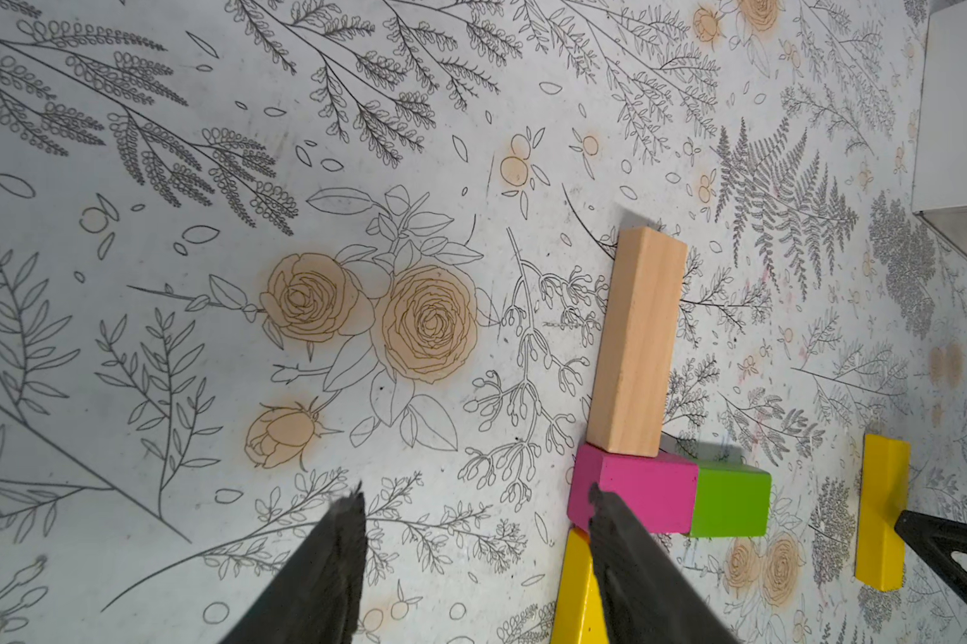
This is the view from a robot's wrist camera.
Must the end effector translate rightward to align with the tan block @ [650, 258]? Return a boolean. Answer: true
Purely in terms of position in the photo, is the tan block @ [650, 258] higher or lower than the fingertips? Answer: The tan block @ [650, 258] is higher in the photo.
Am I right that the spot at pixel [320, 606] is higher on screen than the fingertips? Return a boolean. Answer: False.
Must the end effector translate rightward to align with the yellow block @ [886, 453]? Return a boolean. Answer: true
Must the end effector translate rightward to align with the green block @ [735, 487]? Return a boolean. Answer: true
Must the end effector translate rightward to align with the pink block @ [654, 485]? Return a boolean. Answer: true
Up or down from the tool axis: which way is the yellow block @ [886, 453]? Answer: To aim directly at the yellow block @ [886, 453], the end effector must shift, in its own frame, down.
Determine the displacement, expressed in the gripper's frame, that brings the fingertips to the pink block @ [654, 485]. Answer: In the end effector's own frame, reaching the pink block @ [654, 485] takes a move of 78 mm to the right, 67 mm down and 58 mm forward.
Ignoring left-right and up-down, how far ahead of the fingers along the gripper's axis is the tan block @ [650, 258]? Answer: The approach-axis offset between the TCP and the tan block @ [650, 258] is 100 mm.
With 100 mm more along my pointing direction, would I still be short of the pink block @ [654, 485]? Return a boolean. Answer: false
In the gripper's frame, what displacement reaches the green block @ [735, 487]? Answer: The TCP reaches the green block @ [735, 487] after a tool-frame translation of 128 mm to the right, 91 mm down and 76 mm forward.
